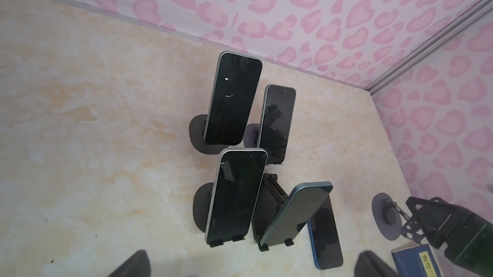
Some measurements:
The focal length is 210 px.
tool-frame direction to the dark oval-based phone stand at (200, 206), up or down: down
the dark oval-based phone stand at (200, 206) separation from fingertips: 28.7 cm
